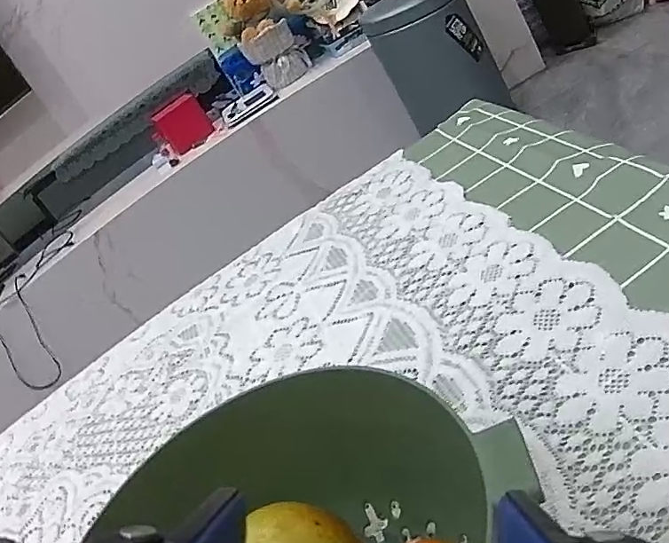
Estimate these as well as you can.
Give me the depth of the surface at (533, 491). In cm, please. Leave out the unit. 17.0
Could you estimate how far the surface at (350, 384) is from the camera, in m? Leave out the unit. 0.265
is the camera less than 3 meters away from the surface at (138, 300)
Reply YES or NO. YES.
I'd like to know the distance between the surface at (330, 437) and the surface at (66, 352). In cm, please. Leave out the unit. 156.5
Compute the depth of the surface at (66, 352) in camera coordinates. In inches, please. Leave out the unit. 65.6
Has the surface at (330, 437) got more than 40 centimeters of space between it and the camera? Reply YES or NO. NO.
